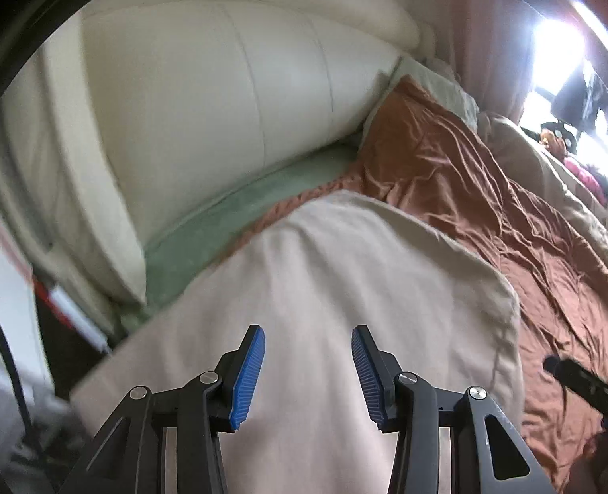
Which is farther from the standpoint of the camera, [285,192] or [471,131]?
[471,131]

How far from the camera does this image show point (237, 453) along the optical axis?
0.329ft

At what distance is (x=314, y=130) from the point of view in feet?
1.63

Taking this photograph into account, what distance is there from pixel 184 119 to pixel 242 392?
1.063ft

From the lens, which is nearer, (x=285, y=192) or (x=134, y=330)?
(x=134, y=330)

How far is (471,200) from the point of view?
494 millimetres

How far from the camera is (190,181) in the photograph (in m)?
0.33

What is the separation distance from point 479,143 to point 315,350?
76.7cm

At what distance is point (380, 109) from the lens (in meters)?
0.60

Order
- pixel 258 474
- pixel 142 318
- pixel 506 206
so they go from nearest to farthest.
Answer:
pixel 258 474
pixel 142 318
pixel 506 206

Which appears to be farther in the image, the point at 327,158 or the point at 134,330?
the point at 327,158

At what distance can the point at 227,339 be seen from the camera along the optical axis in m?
0.15

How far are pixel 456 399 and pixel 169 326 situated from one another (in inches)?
7.30

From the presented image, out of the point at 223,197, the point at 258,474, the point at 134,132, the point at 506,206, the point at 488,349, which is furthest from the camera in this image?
the point at 506,206

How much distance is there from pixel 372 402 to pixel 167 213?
0.36 m

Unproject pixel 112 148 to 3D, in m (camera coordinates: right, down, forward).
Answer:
(-0.219, -0.121, 0.204)

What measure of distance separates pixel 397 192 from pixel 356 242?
1.073ft

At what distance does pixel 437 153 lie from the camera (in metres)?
0.53

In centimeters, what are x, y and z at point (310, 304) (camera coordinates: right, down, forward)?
(0.5, 4.3, 18.1)

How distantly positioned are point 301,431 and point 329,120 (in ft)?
1.85

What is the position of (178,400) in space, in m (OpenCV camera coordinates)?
(-0.041, 0.049, 0.061)

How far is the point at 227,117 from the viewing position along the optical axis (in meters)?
0.32

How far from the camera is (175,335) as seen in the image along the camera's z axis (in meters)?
0.15
